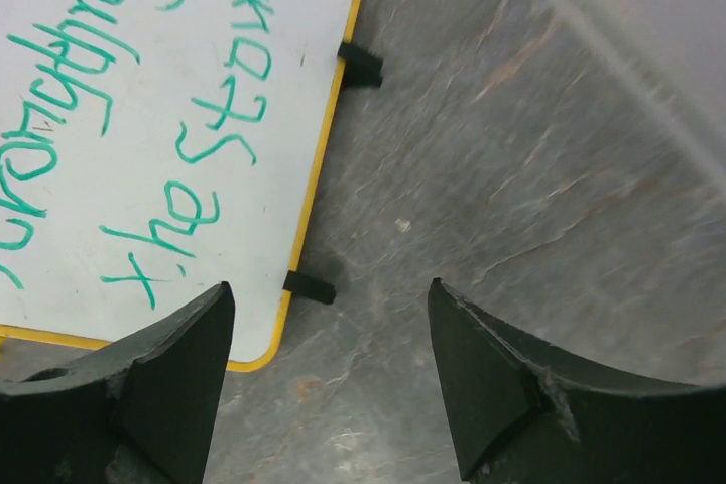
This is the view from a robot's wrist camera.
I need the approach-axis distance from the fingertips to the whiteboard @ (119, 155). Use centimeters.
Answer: 11.2 cm.
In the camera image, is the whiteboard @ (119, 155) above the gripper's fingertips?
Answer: Yes.
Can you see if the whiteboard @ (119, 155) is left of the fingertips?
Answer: Yes.
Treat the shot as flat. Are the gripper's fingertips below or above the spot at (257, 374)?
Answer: Above.
